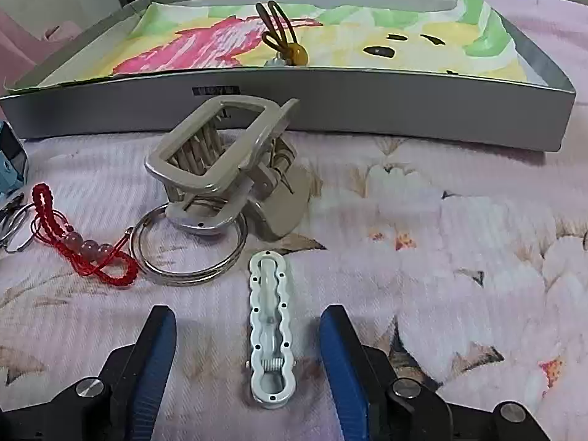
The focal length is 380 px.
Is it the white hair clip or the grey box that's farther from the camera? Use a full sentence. Between the grey box and the white hair clip, the one that lies farther from the camera is the grey box.
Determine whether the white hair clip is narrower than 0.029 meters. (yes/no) yes
